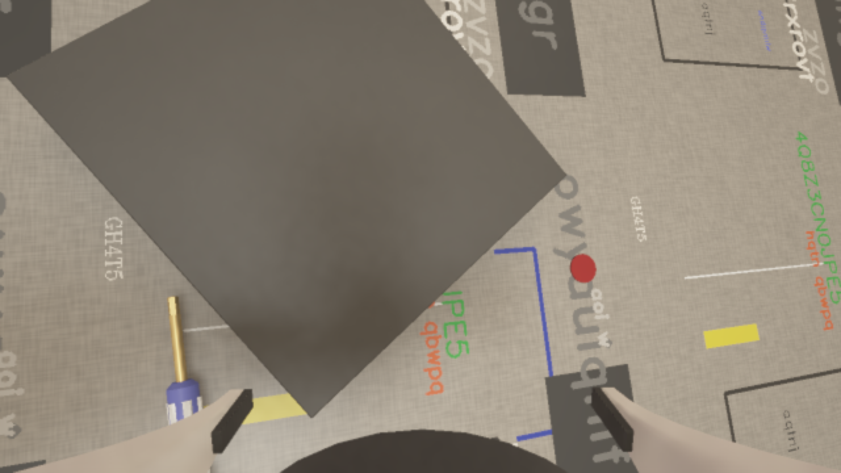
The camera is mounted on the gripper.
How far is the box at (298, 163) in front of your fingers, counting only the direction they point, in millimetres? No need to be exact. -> 127 mm.
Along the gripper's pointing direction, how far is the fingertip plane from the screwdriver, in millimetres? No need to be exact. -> 100 mm.
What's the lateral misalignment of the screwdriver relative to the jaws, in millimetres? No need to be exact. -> 125 mm left.
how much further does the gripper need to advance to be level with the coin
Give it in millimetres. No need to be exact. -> 200 mm.
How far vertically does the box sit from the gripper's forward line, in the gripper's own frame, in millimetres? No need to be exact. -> 65 mm up.
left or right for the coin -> Right.
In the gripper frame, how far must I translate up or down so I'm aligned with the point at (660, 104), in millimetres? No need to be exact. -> 112 mm up.
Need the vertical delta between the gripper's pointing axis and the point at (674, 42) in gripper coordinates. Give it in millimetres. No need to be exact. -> 167 mm up.
